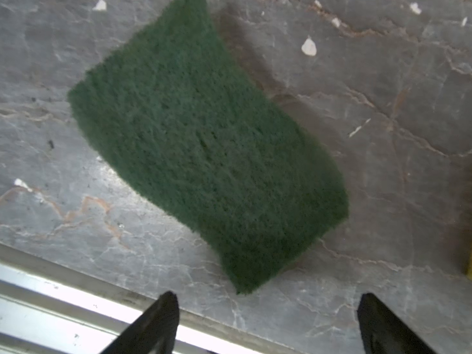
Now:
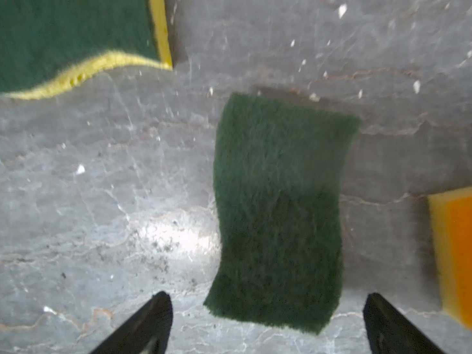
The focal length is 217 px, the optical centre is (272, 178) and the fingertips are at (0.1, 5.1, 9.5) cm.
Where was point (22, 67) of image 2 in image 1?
out of view
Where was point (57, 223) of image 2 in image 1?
[52, 71]
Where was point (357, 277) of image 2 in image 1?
[398, 226]
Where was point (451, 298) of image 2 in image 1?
out of view
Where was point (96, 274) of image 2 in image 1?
[96, 152]
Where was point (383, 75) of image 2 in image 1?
out of view
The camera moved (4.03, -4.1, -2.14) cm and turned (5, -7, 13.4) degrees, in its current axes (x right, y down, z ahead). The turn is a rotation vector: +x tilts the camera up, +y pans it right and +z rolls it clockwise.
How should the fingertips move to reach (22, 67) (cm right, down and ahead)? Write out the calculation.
In image 1: out of view, so can't triangulate
Depth ≈ 10.8 cm
Right of the camera ≈ -12.4 cm
Down from the camera ≈ -5.2 cm
Offset = (right, down, depth) − fingertips = (-12.4, -5.2, 10.8) − (0.1, 5.1, 9.5) = (-12.5, -10.3, 1.3) cm
Between the fingers? no
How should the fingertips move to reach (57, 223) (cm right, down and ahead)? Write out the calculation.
In image 1: (52, 71)
Lens distortion: small, but non-square pixels can throw off triangulation
Depth ≈ 13.8 cm
Right of the camera ≈ -13.7 cm
Down from the camera ≈ 2.7 cm
Offset = (right, down, depth) − fingertips = (-13.7, 2.7, 13.8) − (0.1, 5.1, 9.5) = (-13.8, -2.4, 4.3) cm
Between the fingers? no
